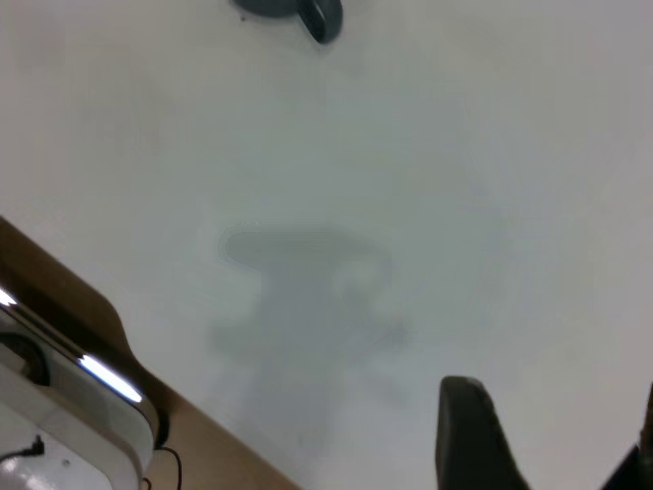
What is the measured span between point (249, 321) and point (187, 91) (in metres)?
0.196

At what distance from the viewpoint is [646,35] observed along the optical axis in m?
0.566

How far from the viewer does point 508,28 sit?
0.545 metres

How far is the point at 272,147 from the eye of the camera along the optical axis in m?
0.519

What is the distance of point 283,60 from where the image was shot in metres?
0.516

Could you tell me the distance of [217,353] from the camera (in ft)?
1.707

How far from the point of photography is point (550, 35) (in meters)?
0.552

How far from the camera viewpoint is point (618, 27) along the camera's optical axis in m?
0.561

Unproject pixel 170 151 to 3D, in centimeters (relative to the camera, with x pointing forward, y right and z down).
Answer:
(50.6, -12.2, -8.0)

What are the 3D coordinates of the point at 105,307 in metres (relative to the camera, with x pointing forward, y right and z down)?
(0.504, -0.174, 0.047)

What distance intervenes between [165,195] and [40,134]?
4.15 inches

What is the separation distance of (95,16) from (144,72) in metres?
0.056

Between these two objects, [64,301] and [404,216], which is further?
[404,216]

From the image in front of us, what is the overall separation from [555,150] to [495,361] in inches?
7.75

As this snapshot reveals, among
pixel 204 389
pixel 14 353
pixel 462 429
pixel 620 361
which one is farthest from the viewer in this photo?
pixel 620 361

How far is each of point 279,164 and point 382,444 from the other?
25.9cm

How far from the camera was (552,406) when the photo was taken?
0.571 metres

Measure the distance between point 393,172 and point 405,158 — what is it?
0.052ft

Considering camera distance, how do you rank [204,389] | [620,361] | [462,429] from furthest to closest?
[620,361] > [204,389] > [462,429]

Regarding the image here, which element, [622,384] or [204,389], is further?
[622,384]

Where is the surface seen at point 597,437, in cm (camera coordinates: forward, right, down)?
(58.0, 25.6, 17.3)

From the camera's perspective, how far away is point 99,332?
0.505 metres

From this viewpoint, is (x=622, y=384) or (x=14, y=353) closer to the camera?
(x=14, y=353)
